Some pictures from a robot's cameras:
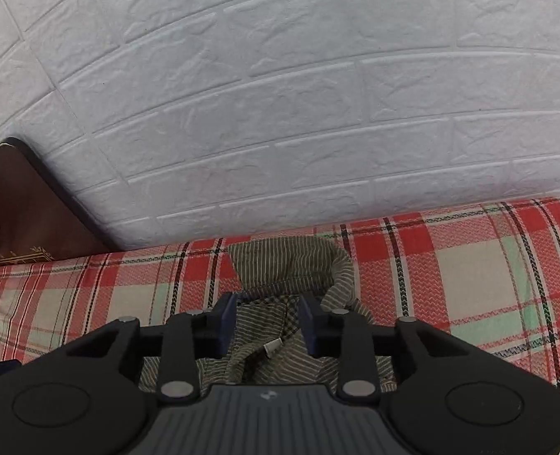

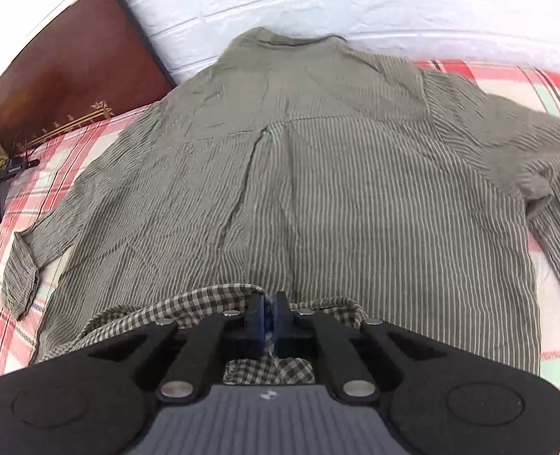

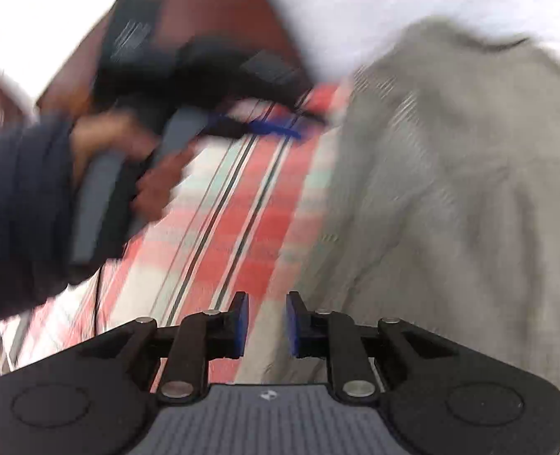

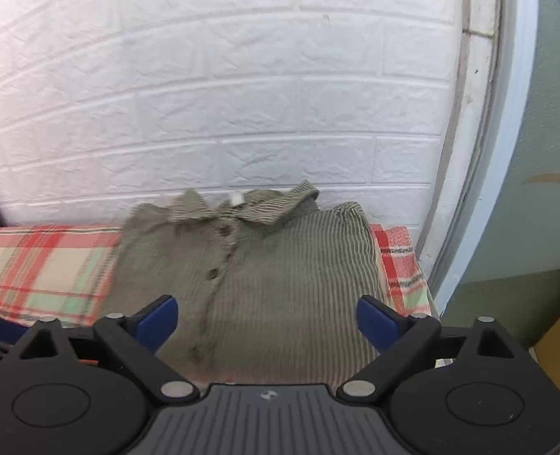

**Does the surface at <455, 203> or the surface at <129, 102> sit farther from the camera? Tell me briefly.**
The more distant is the surface at <455, 203>.

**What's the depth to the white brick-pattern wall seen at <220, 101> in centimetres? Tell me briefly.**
Around 34.1 centimeters.

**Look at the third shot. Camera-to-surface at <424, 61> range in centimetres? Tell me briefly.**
It's about 24.6 centimeters away.

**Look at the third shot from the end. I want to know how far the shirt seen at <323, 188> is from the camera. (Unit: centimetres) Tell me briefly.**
About 25.1 centimeters from the camera.

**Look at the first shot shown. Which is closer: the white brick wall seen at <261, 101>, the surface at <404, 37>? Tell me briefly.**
The surface at <404, 37> is closest.

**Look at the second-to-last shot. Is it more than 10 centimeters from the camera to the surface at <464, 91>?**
yes

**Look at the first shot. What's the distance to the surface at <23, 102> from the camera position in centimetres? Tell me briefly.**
24.6 centimeters from the camera.

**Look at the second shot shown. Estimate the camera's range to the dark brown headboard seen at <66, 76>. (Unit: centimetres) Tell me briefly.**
I'd estimate 45.9 centimeters.

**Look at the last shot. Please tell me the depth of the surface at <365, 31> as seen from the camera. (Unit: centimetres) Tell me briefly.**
It's about 29.5 centimeters away.

